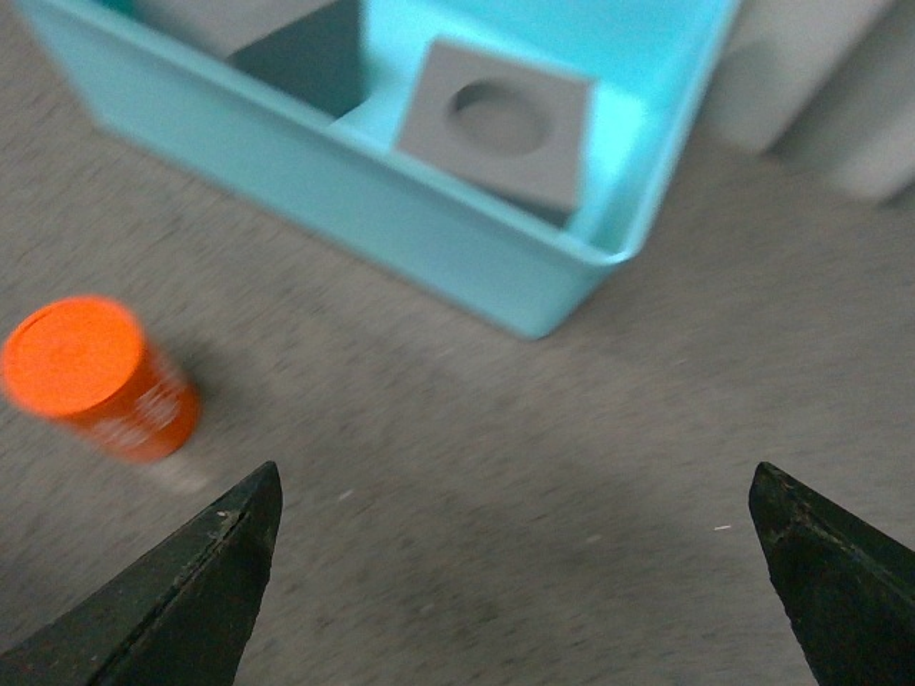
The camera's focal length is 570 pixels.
[request] Along the approach axis, how far is the blue box located at <483, 242> ahead of the jaws?
Options: 15.1 centimeters | 8.4 centimeters
[reply] 15.1 centimeters
